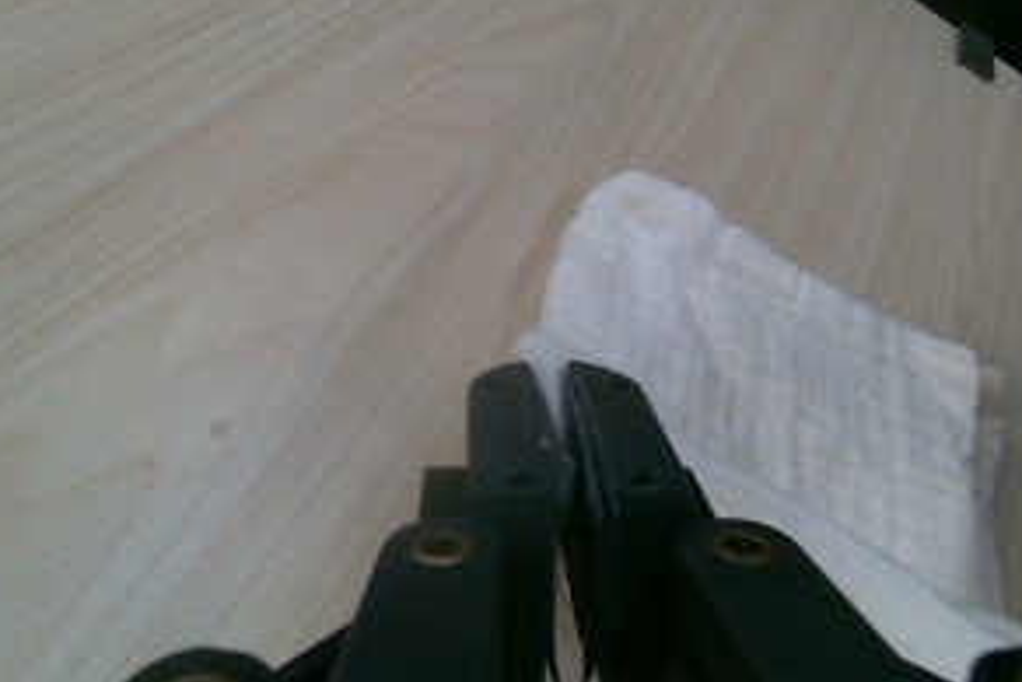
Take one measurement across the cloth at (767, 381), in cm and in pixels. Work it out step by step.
True size ≈ 15.0 cm
Edges: (567, 235), (994, 546)
Apparent size = √((994 − 567)² + (546 − 235)²) = 528 px
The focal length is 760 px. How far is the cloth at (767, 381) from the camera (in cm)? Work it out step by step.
Distance from the camera = focal length × true size ÷ apparent size = 760 × 15.0 ÷ 528 = 21.6 cm
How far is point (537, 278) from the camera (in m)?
0.204
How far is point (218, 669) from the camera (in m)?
0.060
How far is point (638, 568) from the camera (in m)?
0.076
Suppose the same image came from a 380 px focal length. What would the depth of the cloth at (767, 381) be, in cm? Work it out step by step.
Distance from the camera = focal length × true size ÷ apparent size = 380 × 15.0 ÷ 528 = 10.8 cm
